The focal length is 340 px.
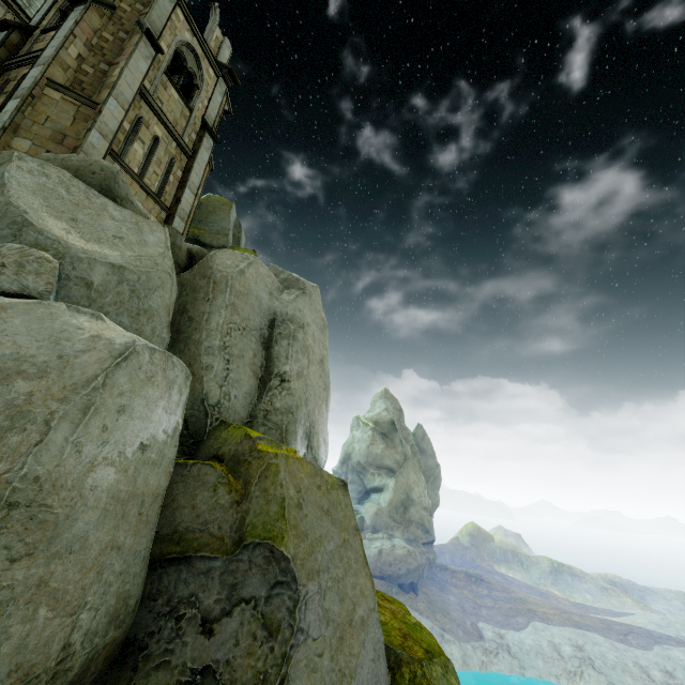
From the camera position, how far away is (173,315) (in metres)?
11.0

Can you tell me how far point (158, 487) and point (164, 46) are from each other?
18828mm

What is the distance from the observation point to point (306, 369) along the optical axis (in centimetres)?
1420

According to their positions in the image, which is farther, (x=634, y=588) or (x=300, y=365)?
(x=634, y=588)

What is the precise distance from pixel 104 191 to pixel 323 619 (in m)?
12.1

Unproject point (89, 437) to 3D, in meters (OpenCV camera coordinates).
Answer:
(-3.28, 1.23, 4.44)

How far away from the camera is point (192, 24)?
55.0 ft

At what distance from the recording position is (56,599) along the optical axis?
4.20 metres

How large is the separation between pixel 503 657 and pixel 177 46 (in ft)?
184

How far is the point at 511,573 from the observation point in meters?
61.3

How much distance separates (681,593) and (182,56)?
102051 millimetres

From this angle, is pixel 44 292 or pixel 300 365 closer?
pixel 44 292

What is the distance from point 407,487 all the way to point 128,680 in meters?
52.0

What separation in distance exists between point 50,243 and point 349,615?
9.93 metres

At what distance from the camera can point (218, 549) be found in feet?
21.8

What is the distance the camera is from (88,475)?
4453 millimetres

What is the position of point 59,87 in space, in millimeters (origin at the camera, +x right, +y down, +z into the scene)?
(-9628, -8682, 11648)

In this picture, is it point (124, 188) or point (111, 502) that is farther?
point (124, 188)

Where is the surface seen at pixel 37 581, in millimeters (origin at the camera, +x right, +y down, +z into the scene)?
(-3542, 2783, 3984)

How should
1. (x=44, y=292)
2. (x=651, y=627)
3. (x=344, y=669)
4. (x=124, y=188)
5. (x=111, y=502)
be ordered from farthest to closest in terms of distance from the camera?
(x=651, y=627) > (x=124, y=188) > (x=344, y=669) > (x=44, y=292) > (x=111, y=502)

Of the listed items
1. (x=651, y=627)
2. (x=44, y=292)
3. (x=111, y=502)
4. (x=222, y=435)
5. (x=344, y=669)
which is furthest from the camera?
(x=651, y=627)

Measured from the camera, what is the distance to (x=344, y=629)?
7121mm

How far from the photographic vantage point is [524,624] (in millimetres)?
39719
